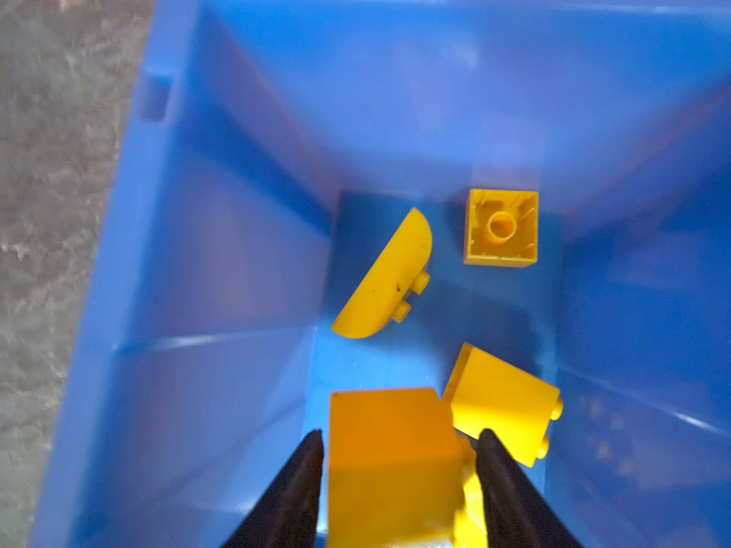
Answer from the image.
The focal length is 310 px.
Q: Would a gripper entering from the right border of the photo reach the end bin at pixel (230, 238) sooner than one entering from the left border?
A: No
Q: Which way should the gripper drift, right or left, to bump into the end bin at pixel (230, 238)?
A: Left
